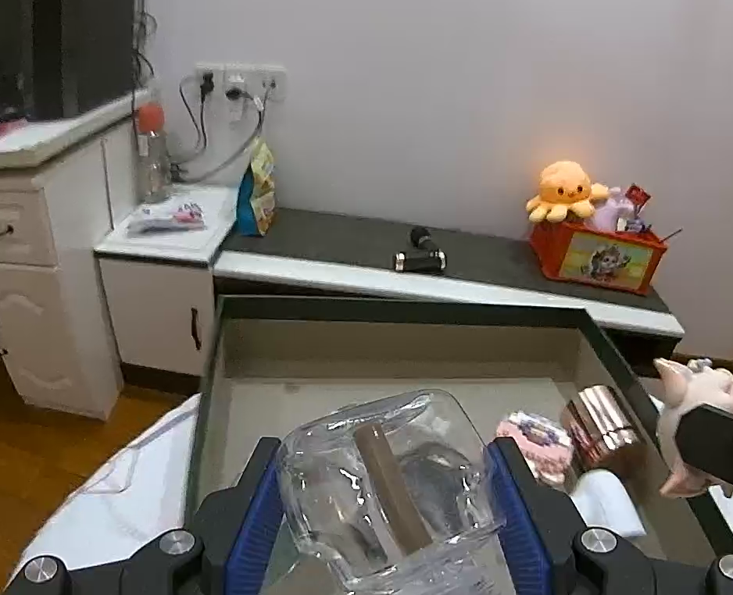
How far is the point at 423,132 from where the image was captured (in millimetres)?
1202

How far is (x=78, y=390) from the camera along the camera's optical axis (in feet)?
3.439

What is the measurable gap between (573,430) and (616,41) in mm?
1180

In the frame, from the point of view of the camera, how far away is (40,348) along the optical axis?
97.2cm

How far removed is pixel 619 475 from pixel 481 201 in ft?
3.611

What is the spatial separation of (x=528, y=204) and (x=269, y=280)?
2.233 feet

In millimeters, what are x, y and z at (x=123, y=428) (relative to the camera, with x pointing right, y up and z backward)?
(-633, -330, -1106)

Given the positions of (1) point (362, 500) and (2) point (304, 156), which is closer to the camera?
(1) point (362, 500)

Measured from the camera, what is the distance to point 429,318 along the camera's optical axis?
0.344m

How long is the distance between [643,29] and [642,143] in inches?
13.21

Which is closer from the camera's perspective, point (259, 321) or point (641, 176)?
point (259, 321)

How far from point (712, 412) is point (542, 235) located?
1.195 m

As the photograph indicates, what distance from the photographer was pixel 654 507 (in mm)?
247

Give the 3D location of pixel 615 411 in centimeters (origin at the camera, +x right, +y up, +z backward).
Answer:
(16.2, -7.3, -27.8)

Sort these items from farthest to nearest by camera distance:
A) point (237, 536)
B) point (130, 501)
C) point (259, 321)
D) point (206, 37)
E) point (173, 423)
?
point (206, 37) > point (259, 321) > point (173, 423) > point (130, 501) > point (237, 536)

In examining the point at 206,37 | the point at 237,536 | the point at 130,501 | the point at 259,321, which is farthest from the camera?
the point at 206,37

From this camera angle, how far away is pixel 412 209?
4.320ft

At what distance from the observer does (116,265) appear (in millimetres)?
1007

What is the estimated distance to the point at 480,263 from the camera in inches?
46.57

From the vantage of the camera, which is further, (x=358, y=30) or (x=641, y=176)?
(x=641, y=176)

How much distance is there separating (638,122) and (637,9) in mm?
330

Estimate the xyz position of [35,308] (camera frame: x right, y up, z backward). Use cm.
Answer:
(-74.8, -1.4, -90.3)

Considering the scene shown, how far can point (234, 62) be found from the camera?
3.664ft
